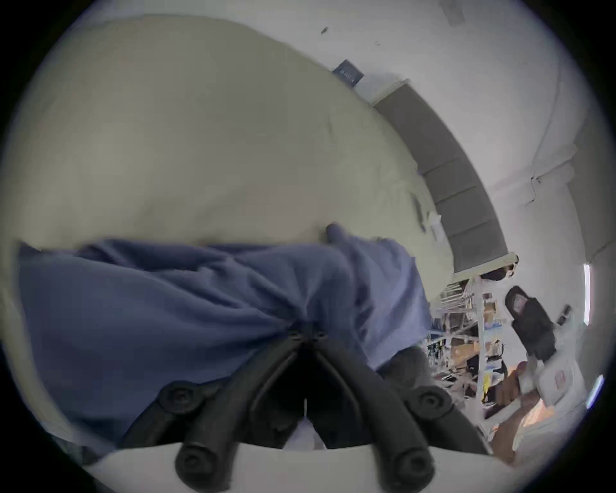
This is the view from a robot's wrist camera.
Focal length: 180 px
How far does the camera sit from point 231,237 (meters)? 0.121m.
how about point 400,202, is it farther than 0.2m from the camera Yep.
At what distance from the camera does point 233,168 appear (meters)? 0.136m.
If I'm looking through this camera, how far away is point 449,262 (meters)? 0.607m.
Let me know how far beyond point 168,142 point 459,195 sits along the viewing direction. Give it in meters. 0.506m.
Depth of point 205,198 from the viewer (meters)? 0.114m.
